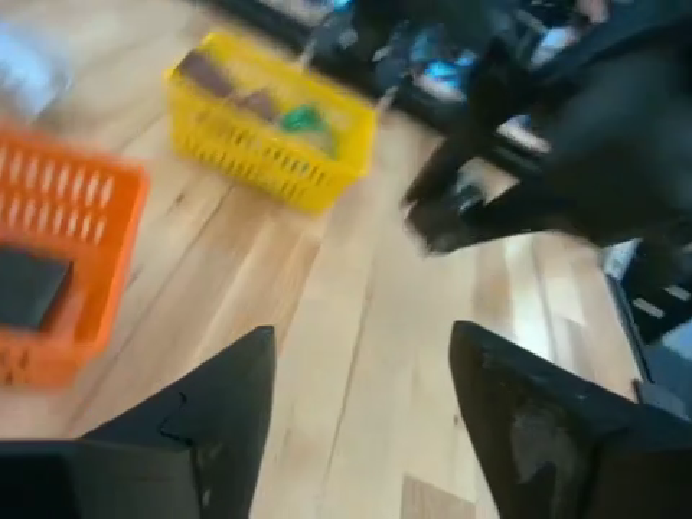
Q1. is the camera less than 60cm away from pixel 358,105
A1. yes

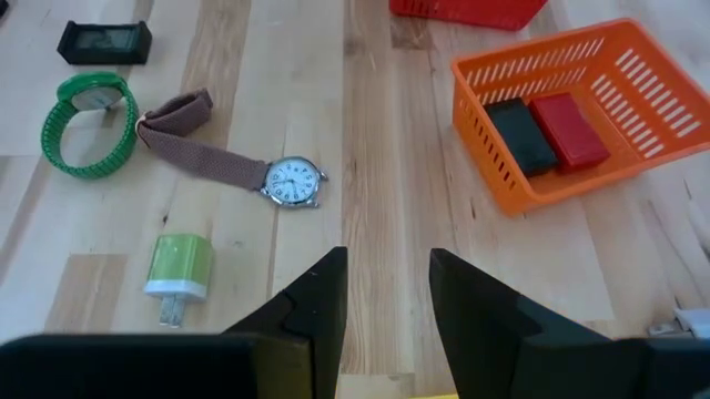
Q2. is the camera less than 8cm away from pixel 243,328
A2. yes

